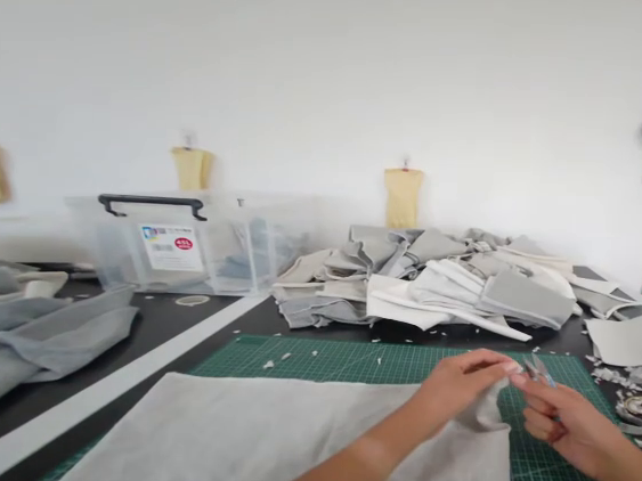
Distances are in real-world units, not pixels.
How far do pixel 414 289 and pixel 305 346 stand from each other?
257 mm

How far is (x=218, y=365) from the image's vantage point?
0.611 metres

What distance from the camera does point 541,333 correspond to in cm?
60.6

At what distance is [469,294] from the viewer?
27.05 inches

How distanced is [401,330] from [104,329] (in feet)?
1.673

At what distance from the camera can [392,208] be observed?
1313mm

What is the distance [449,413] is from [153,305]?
2.652ft

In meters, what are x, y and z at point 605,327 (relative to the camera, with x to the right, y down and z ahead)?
(0.590, 0.242, 0.578)

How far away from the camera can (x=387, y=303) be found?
2.304 feet

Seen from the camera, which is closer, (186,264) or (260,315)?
(260,315)

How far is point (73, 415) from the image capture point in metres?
0.518

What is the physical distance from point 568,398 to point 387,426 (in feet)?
0.645

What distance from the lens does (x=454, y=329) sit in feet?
2.168

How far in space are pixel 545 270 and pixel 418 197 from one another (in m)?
0.640

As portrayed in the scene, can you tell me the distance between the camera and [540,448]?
31.2 centimetres

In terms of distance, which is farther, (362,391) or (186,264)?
(186,264)

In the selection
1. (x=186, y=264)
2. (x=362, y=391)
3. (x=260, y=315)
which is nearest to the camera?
(x=362, y=391)

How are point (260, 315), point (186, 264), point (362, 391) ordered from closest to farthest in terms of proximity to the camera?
point (362, 391)
point (260, 315)
point (186, 264)

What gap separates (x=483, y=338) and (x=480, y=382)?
32.2cm

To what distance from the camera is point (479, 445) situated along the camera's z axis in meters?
0.306

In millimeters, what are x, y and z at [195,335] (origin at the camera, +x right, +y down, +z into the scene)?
(-219, 241, 754)

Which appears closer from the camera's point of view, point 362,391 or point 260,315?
point 362,391

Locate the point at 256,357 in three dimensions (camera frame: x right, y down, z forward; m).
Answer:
(-0.099, 0.257, 0.621)
